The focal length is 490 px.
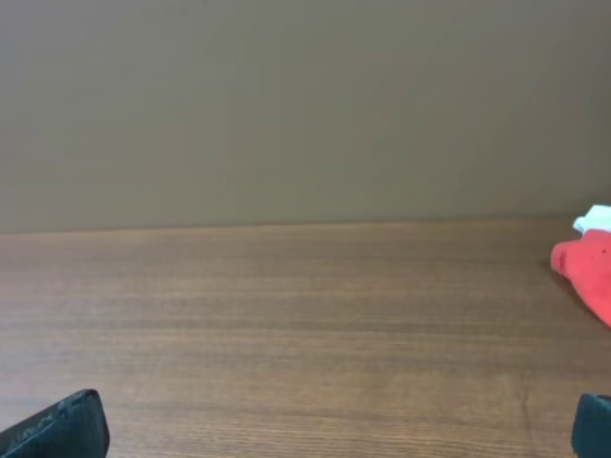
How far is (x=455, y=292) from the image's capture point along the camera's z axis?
1.495 ft

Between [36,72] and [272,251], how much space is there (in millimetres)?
366

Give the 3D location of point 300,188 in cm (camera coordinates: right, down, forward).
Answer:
(-0.4, -5.2, 63.2)

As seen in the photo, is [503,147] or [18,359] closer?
[18,359]

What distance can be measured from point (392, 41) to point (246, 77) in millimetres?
173

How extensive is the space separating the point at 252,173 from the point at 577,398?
44.9 centimetres

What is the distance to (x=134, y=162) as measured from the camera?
2.175ft

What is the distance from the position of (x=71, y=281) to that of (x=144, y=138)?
0.196 metres

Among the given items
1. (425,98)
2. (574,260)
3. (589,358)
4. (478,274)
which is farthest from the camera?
(425,98)

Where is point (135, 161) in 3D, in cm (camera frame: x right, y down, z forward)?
(-22.0, -8.8, 66.1)

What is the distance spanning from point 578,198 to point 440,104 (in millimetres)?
207

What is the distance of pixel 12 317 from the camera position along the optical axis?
1.728 feet

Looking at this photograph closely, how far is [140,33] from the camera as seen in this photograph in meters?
0.583

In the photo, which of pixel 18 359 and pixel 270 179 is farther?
pixel 270 179

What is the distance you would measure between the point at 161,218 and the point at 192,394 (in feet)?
1.189

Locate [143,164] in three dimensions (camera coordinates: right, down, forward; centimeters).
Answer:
(-21.0, -8.4, 66.2)

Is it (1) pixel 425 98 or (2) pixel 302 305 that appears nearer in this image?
(2) pixel 302 305

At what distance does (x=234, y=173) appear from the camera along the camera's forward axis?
0.641 metres

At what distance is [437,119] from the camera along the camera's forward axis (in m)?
0.558

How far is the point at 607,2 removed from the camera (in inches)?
18.47

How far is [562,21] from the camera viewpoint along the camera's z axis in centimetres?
48.6

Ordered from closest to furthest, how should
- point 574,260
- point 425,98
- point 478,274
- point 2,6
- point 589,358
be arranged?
point 589,358, point 574,260, point 478,274, point 425,98, point 2,6

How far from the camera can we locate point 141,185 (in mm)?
677
